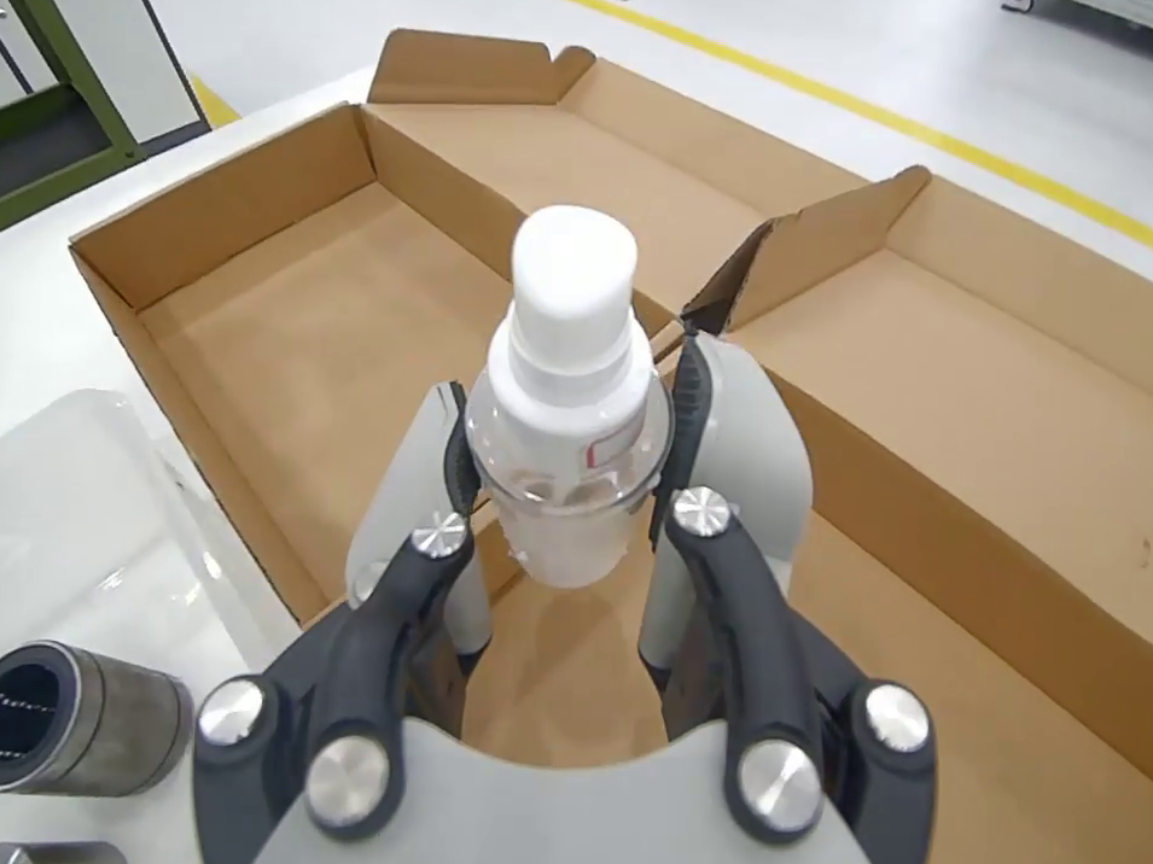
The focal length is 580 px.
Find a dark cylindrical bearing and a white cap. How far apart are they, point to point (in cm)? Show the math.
Dark cylindrical bearing: pixel (103, 725), depth ~ 19.9 cm
White cap: pixel (569, 322), depth ~ 7.6 cm
Offset in the image plane ~ 22.1 cm
Depth offset = 19.9 - 7.6 = 12.3 cm
Straight-line distance = sqrt(offset in the image plane**2 + depth offset**2) = sqrt(22.1**2 + 12.3**2) = 25.3 cm
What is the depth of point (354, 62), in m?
1.79
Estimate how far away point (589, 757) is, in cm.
23.3
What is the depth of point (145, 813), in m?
0.23
